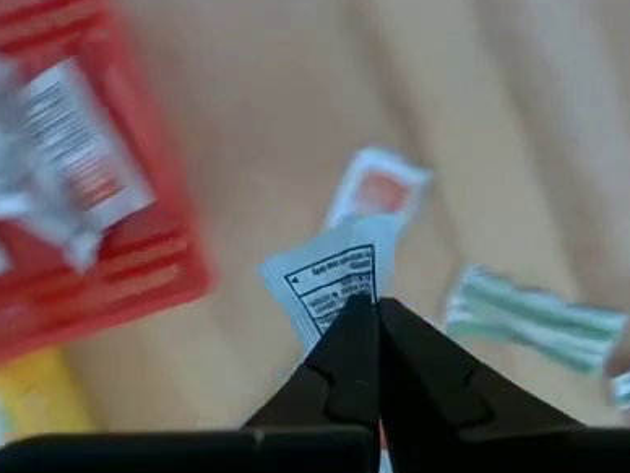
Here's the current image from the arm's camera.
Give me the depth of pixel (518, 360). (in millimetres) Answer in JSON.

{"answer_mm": 251}

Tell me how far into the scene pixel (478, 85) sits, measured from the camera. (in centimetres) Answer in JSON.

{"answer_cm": 21.4}

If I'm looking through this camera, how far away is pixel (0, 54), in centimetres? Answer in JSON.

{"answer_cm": 19.4}

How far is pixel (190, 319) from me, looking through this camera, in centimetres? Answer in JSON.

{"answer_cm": 23.6}

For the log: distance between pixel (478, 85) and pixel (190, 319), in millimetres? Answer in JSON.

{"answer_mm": 159}

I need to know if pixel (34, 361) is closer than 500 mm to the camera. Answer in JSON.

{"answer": true}

